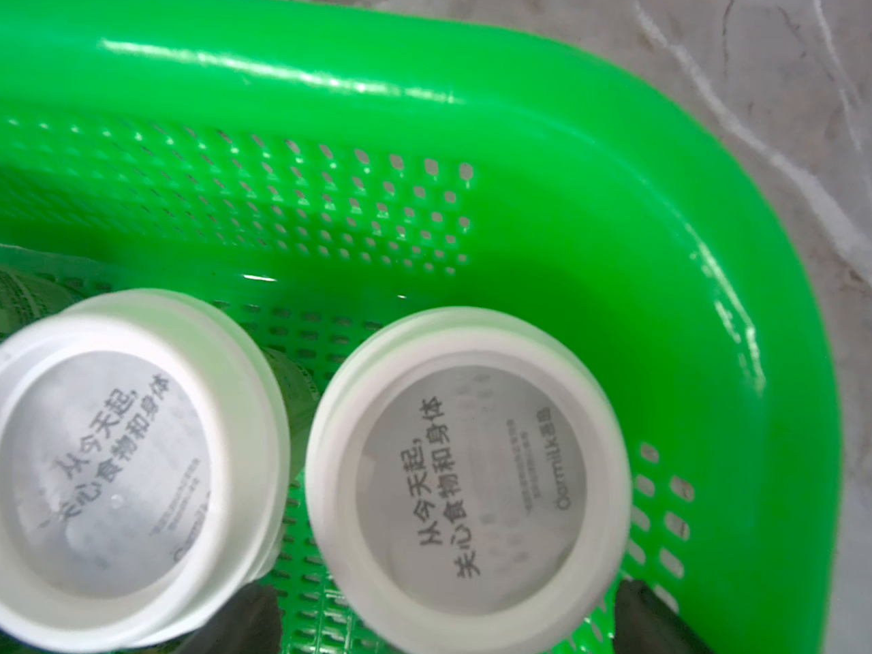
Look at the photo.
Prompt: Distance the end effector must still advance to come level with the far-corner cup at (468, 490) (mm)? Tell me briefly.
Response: Approx. 11 mm.

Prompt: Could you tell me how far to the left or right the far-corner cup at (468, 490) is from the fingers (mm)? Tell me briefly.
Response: Estimate: 4 mm right.

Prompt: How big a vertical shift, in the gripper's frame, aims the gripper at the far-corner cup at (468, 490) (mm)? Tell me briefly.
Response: It's 19 mm up.

